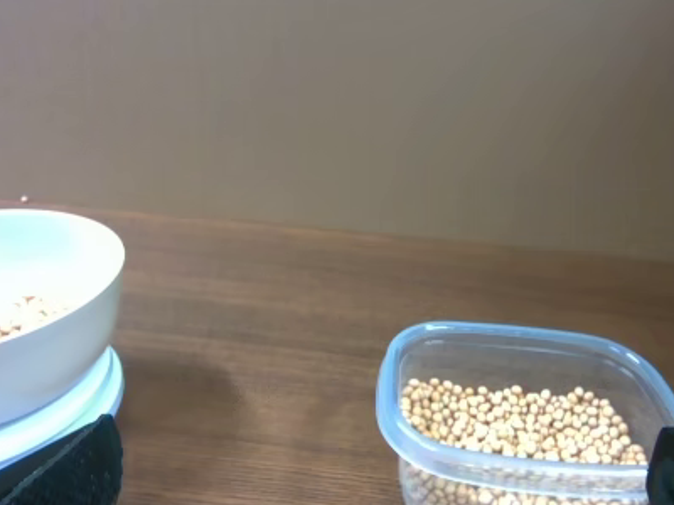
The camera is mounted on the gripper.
The spot at [54, 228] lies at roughly 37.9 cm from the camera.
Relative to the camera, the spot at [105, 495] sits at a depth of 9.2 cm.
The camera's distance to the spot at [288, 253] comes out to 58.4 cm.
The spot at [204, 307] lies at roughly 48.1 cm from the camera.
From the viewpoint of this photo, the spot at [132, 435] is 34.7 cm away.
